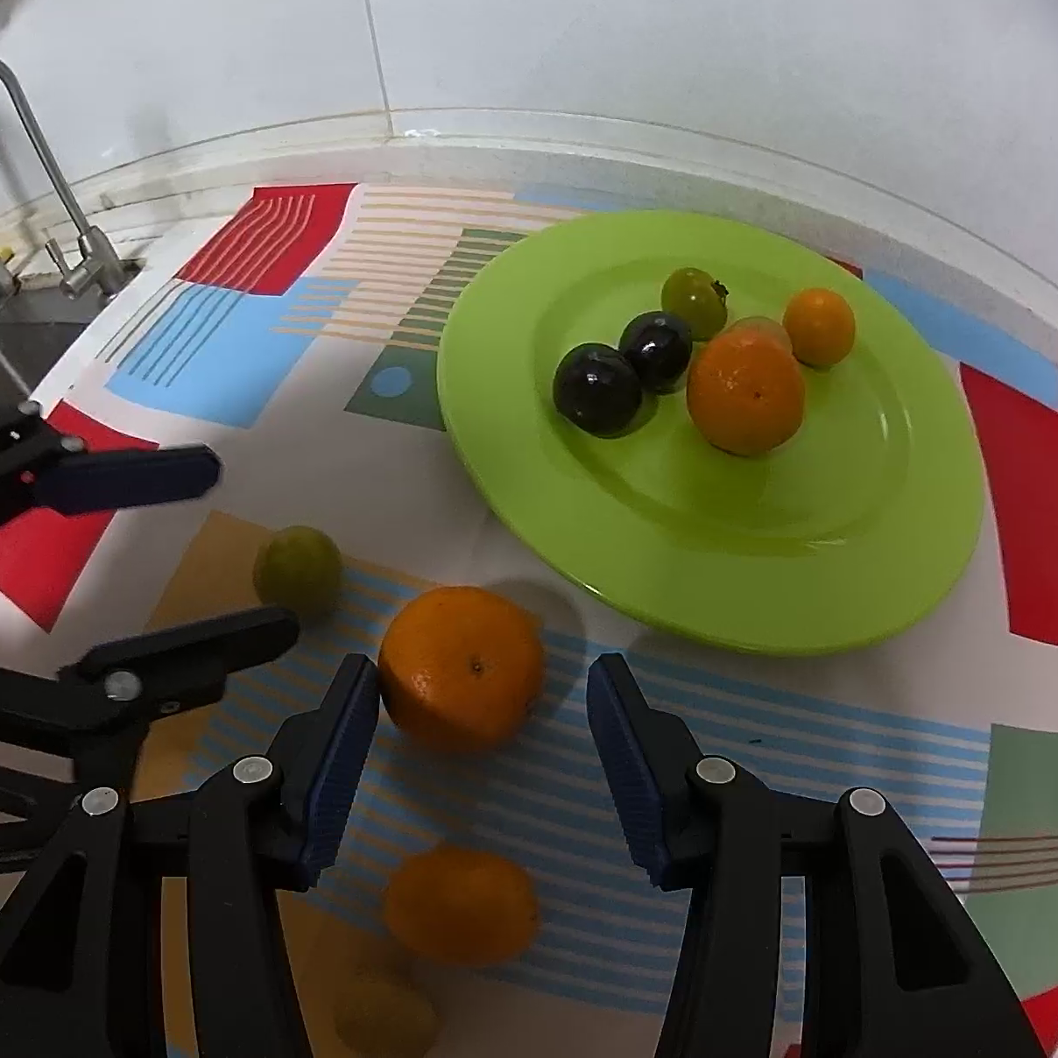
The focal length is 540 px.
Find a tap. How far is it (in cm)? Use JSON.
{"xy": [102, 269], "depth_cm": 29.2}
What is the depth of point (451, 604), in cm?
12.0
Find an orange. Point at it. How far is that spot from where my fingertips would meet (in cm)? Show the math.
Where the fingertips would meet: pixel (487, 670), depth ≈ 12.9 cm
Orange: pixel (462, 652), depth ≈ 11.3 cm
Forward = object depth − fingertip depth = 11.3 − 12.9 = -1.6 cm
Right of the fingertips ≈ -0.5 cm
Down from the fingertips ≈ -0.9 cm
Straight-line distance = √(forward² + right² + down²) = √((-1.6)² + (-0.5)² + (-0.9)²) = 1.9 cm
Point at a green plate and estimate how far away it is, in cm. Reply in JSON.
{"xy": [817, 546], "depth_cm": 14.5}
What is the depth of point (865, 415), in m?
0.170
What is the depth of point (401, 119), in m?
0.247
